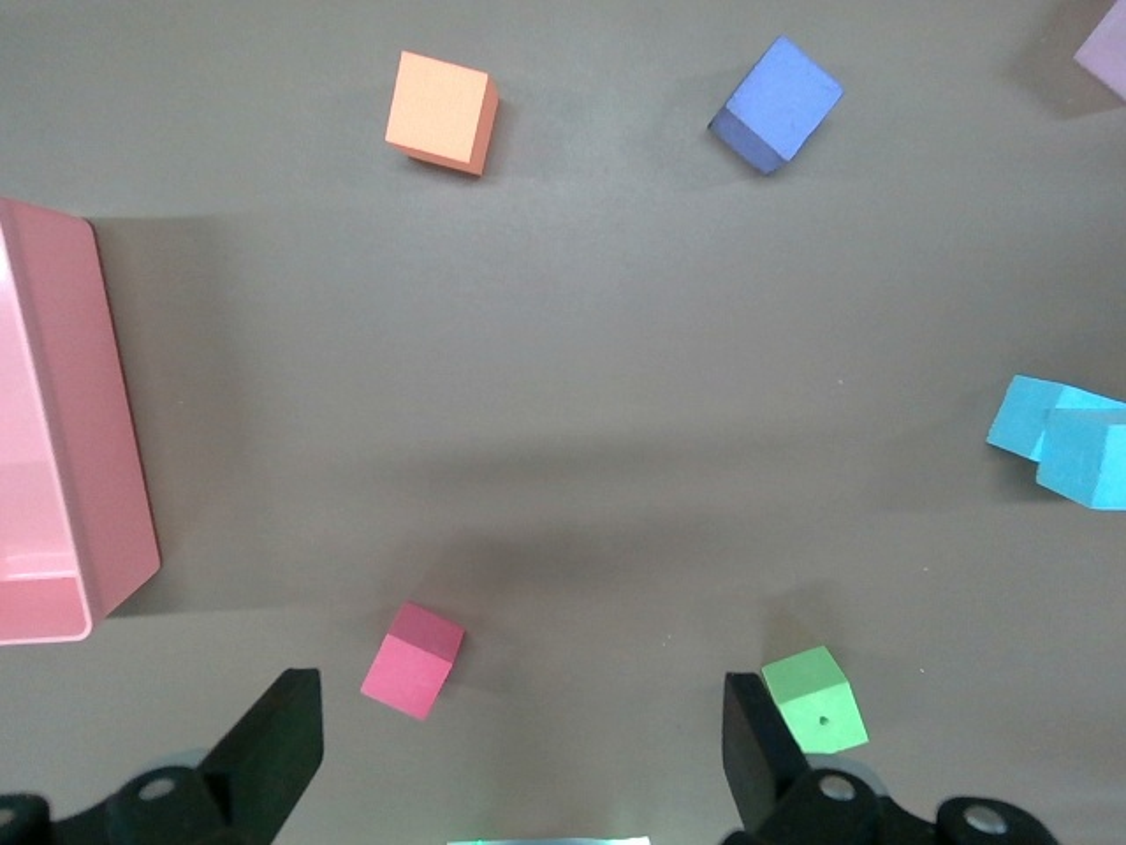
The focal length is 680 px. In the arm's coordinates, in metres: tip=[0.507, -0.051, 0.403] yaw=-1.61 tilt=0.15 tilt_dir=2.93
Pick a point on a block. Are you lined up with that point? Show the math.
Block: pixel (787, 95)
Where the gripper would land: (568, 391)
Offset right in the picture ~ 0.154 m
Offset up in the picture ~ 0.210 m
Picture right, in the arm's axes = (cos(yaw), sin(yaw)) = (cos(-1.61), sin(-1.61)) = (-0.039, -0.999)
Picture up, in the arm's axes = (-sin(yaw), cos(yaw)) = (0.999, -0.039)
Move = offset right * picture right + offset up * picture up = 0.154 * (-0.039, -0.999) + 0.210 * (0.999, -0.039) = (0.204, -0.162) m
Goal = tip + move = (0.507, -0.051) + (0.204, -0.162) = (0.711, -0.213) m
Length of the move = sqrt(0.204**2 + (-0.162)**2) = 0.260 m
Lined up (within 0.02 m)? 0.260 >= 0.02, so no
